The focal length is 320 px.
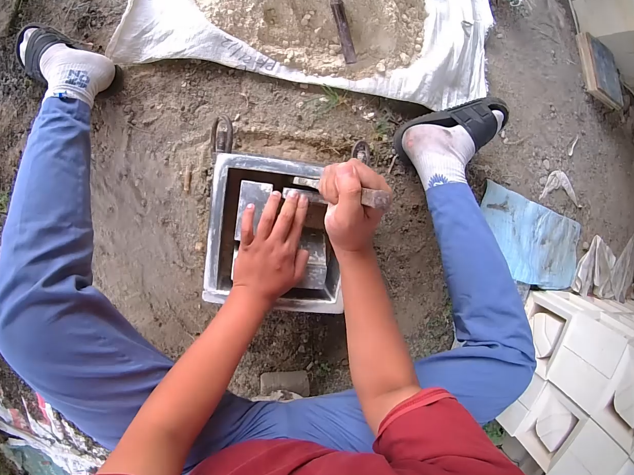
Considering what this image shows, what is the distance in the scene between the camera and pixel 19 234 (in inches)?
9.92

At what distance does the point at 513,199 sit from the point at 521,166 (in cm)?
10.1

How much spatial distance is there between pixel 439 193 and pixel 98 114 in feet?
2.245

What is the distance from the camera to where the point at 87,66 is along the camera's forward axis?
381mm

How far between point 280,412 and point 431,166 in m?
0.509

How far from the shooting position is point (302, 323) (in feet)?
2.206

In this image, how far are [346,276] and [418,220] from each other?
372 mm

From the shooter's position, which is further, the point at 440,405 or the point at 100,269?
the point at 100,269

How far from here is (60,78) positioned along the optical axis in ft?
1.105

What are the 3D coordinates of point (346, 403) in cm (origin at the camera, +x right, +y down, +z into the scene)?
(6.4, 29.1, 50.5)

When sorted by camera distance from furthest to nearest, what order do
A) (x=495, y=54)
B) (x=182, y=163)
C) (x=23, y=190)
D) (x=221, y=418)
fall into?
(x=495, y=54), (x=182, y=163), (x=221, y=418), (x=23, y=190)

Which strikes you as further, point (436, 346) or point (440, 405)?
point (436, 346)

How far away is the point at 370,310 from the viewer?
385mm

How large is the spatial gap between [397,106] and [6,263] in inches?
28.78

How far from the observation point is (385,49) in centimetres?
55.6

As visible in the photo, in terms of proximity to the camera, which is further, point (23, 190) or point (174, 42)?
point (174, 42)

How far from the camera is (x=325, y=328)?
69.4 centimetres

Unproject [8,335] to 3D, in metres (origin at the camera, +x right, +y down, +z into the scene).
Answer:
(-0.322, 0.111, 0.202)

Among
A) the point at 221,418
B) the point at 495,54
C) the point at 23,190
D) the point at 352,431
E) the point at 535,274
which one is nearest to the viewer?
the point at 23,190

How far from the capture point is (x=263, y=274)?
45.5 centimetres

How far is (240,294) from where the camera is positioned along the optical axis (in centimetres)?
45.2

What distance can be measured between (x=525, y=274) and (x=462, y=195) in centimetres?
44.6

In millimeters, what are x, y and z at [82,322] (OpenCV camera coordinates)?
(-266, 102, 280)
